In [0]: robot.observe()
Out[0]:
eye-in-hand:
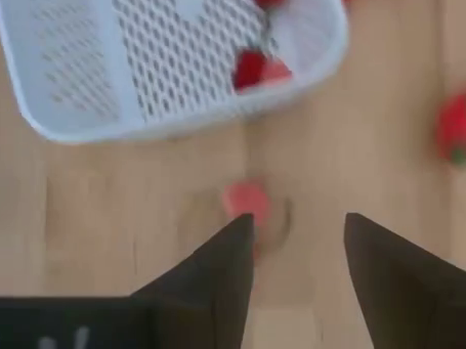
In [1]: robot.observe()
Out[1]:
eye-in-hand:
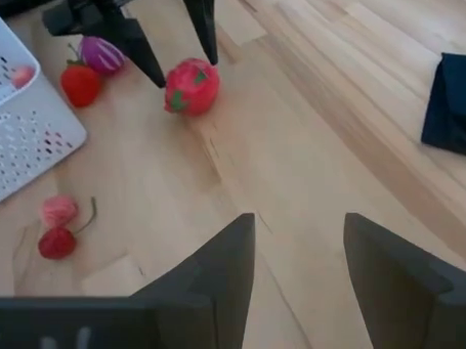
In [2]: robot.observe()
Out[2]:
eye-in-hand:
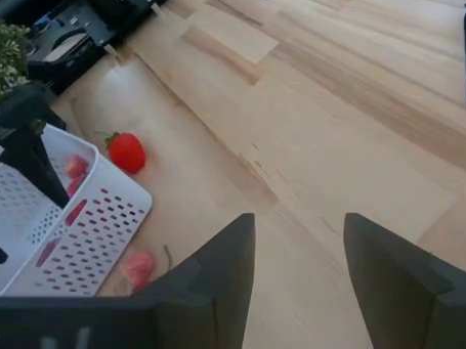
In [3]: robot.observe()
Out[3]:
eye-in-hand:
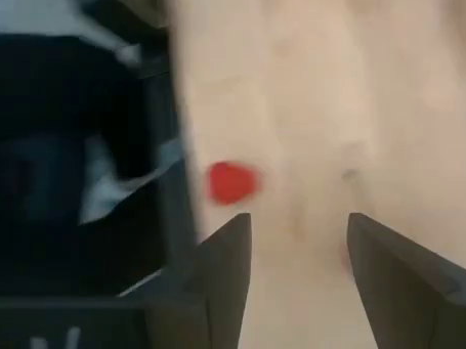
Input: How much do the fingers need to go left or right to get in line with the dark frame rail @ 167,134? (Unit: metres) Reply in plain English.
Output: 0.071 meters to the left.
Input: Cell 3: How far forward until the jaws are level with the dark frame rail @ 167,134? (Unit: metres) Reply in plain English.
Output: It's 0.089 meters.
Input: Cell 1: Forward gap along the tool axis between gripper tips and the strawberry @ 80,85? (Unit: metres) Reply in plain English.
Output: Estimated 0.273 meters.
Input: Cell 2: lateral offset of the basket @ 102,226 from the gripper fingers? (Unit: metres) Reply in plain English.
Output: Estimate: 0.171 meters to the left.
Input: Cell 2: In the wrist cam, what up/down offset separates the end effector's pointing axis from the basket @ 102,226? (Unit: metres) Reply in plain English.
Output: 0.107 meters down in the tool frame.
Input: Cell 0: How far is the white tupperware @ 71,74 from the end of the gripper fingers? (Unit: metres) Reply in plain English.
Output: That's about 0.190 meters.
